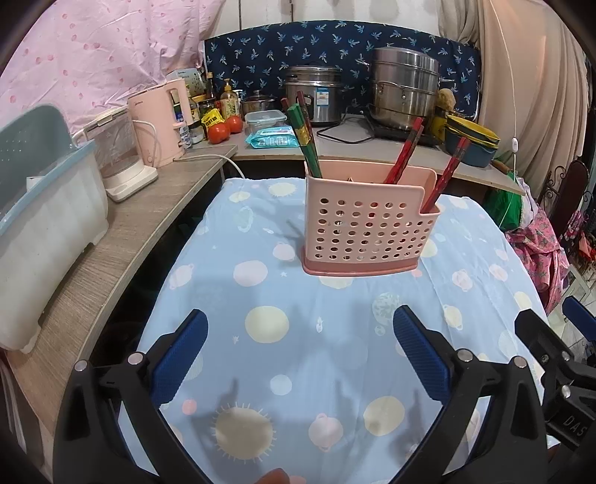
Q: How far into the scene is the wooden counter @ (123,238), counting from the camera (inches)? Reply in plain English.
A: From the viewpoint of this photo, the wooden counter @ (123,238) is 12.8 in away.
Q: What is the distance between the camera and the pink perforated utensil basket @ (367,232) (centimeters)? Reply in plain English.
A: The distance from the camera to the pink perforated utensil basket @ (367,232) is 28.1 cm.
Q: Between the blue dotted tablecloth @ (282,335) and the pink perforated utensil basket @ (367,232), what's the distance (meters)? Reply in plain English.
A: The blue dotted tablecloth @ (282,335) and the pink perforated utensil basket @ (367,232) are 0.164 m apart.
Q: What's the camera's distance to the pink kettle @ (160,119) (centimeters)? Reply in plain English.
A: The pink kettle @ (160,119) lies at roughly 48.9 cm from the camera.
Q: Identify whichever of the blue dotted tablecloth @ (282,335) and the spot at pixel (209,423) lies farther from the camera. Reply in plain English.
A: For the blue dotted tablecloth @ (282,335) versus the spot at pixel (209,423), the deeper object is the blue dotted tablecloth @ (282,335).
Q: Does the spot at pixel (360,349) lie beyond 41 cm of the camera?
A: No
